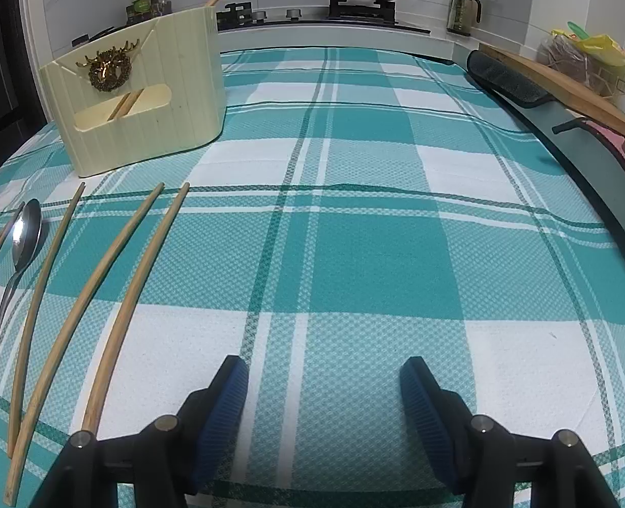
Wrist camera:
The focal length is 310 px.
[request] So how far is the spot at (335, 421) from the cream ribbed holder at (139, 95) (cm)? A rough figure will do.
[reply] 26 cm
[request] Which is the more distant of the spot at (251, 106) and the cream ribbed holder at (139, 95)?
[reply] the spot at (251, 106)
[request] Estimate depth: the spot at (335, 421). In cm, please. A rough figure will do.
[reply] 10 cm
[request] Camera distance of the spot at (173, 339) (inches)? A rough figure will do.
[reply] 5 in
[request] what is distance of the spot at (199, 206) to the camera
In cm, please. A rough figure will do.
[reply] 19 cm
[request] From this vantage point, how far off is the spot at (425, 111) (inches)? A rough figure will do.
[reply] 12 in
